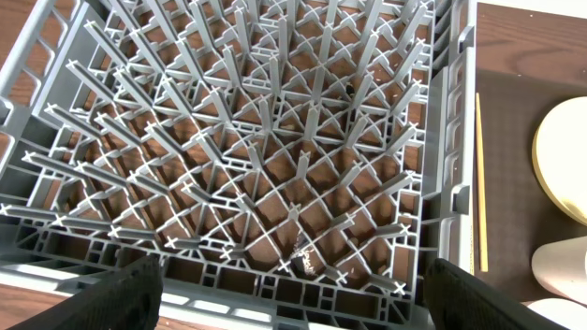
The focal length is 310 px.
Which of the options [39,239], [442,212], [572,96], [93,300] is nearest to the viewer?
[93,300]

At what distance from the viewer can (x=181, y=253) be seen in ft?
1.138

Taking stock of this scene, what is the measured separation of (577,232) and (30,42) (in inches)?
26.66

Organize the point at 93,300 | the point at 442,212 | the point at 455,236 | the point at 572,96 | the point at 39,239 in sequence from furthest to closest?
the point at 572,96 → the point at 39,239 → the point at 442,212 → the point at 455,236 → the point at 93,300

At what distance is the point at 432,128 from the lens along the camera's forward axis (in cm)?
37.6

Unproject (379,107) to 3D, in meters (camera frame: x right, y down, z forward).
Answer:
(0.113, -0.075, 0.399)

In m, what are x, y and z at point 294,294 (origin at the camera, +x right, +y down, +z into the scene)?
(0.001, 0.145, 0.340)

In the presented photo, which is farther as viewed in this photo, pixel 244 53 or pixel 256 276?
pixel 244 53

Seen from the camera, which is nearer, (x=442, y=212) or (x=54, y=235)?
(x=442, y=212)

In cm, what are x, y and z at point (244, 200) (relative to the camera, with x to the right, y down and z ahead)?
(-5.7, 4.2, 35.7)

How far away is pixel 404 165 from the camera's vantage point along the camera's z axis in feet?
1.273

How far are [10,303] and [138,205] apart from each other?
175mm

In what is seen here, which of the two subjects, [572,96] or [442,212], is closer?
[442,212]

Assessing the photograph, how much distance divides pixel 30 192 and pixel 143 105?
0.168 meters

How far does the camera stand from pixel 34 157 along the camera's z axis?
0.297 metres

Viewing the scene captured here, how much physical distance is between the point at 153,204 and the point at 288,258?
17.5cm

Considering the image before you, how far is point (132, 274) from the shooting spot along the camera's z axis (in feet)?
0.260

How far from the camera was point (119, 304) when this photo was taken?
0.073 meters

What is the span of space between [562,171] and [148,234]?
52.6cm

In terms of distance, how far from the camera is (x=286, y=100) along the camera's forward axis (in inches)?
15.90

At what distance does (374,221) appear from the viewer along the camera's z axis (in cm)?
36.5

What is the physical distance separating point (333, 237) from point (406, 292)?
0.101 meters

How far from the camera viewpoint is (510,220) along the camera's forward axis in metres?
0.378
